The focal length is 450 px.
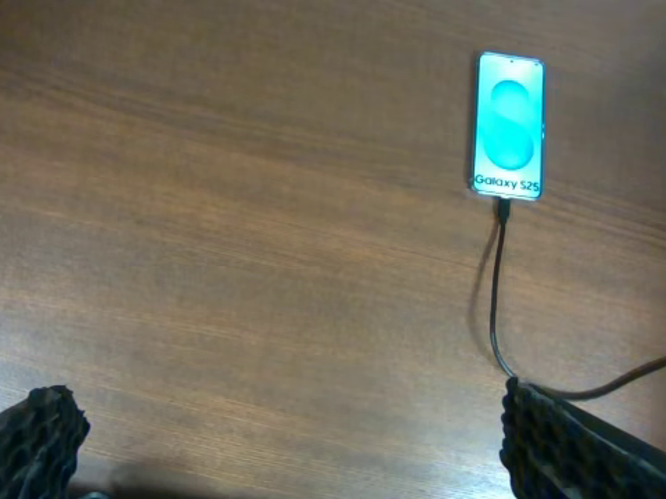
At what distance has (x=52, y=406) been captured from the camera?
83 millimetres

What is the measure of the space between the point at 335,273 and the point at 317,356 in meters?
0.076

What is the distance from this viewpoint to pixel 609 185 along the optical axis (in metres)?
0.476

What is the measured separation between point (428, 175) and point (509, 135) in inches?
3.66

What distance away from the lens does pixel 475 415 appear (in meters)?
0.416

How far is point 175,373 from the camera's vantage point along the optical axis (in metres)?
0.373

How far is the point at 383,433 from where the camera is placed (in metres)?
0.399

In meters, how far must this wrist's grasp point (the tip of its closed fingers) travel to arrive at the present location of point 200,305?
0.309

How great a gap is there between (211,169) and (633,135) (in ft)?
1.420

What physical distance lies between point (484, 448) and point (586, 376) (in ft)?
0.396

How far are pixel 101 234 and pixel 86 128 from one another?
10.0 centimetres

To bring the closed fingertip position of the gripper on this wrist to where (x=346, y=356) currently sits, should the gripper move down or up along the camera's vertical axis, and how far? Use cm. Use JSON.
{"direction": "down", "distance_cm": 6.1}

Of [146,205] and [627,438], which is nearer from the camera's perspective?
[627,438]

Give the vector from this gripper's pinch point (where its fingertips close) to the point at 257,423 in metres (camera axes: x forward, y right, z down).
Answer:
(0.285, -0.056, 0.115)

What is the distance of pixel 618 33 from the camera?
0.506 m

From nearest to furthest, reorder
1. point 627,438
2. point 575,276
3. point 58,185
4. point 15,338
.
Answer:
point 627,438
point 15,338
point 58,185
point 575,276

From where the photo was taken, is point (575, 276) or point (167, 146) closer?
point (167, 146)

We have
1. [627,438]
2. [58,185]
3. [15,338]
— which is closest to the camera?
[627,438]

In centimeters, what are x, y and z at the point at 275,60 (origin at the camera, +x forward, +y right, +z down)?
(43.1, -5.6, -18.3)

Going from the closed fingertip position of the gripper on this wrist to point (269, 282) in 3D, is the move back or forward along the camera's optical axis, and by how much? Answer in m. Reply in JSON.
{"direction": "forward", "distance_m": 0.304}

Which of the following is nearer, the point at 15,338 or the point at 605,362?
the point at 15,338

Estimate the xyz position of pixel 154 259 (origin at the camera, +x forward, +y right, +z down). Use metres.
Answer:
(0.383, -0.156, 0.009)

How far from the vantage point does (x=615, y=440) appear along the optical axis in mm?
73

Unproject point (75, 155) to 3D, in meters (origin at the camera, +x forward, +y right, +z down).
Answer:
(0.383, -0.230, -0.084)

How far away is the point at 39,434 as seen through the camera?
0.079 m

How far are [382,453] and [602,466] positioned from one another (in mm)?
354

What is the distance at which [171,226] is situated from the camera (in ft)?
1.278
